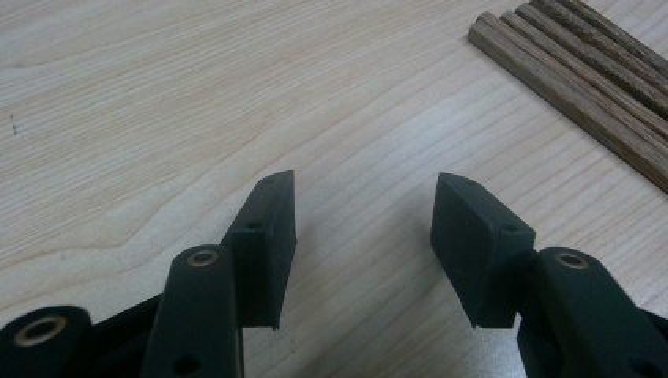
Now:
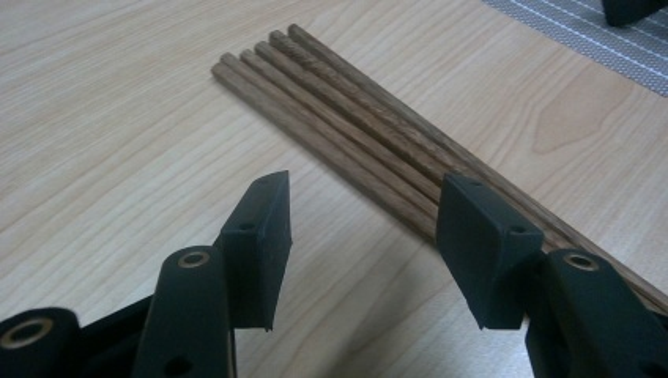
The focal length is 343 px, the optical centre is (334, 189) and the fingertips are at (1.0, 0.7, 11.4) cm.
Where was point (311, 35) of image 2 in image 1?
[582, 2]
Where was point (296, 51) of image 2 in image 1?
[571, 19]
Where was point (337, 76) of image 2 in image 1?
[629, 54]
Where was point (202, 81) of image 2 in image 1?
[452, 39]
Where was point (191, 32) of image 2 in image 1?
out of view
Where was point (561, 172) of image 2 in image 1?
out of view
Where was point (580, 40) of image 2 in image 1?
out of view
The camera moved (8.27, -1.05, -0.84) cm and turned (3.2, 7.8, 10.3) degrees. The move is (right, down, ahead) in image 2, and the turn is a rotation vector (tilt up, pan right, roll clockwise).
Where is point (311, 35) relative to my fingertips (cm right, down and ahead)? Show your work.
Same point in image 1: (582, 2)
Lens distortion: small
Without the rotation = (582, 2) rotated by (-3.2, -7.8, -10.3) degrees = (480, 6)
Parallax in x = 480 - 311 = 169 px
Pixels from centre = 480 - 334 = 146 px
Depth = (focal length * move right - pixels from centre * move ahead) / parallax = (343 * 8.27 - 146 * (-0.84)) / 169 = (2836.61 - (-122.64)) / 169 = 2959.25 / 169 = 17.5 cm
Right of the camera = (x - centre x) * depth / focal length = (311 - 334) * 17.5 / 343 = -1.2 cm
Down from the camera = (y - centre y) * depth / focal length = (35 - 189) * 17.5 / 343 = -7.9 cm
From the fingertips = (right, down, depth) - fingertips = (-1.2, -7.9, 17.5) - (1.0, 0.7, 11.4) = (-2.2, -8.6, 6.1) cm
Would the fingertips close on that exact spot? no
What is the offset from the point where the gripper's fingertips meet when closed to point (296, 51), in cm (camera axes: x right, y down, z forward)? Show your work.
Same point in image 1: (571, 19)
Lens distortion: small
Without the rotation = (571, 19) rotated by (-3.2, -7.8, -10.3) degrees = (474, 22)
Parallax in x = 474 - 296 = 178 px
Pixels from centre = 474 - 334 = 140 px
Depth = (focal length * move right - pixels from centre * move ahead) / parallax = (343 * 8.27 - 140 * (-0.84)) / 178 = (2836.61 - (-117.6)) / 178 = 2954.21 / 178 = 16.6 cm
Right of the camera = (x - centre x) * depth / focal length = (296 - 334) * 16.6 / 343 = -1.8 cm
Down from the camera = (y - centre y) * depth / focal length = (51 - 189) * 16.6 / 343 = -6.7 cm
From the fingertips = (right, down, depth) - fingertips = (-1.8, -6.7, 16.6) - (1.0, 0.7, 11.4) = (-2.8, -7.4, 5.2) cm
Would the fingertips close on that exact spot? no
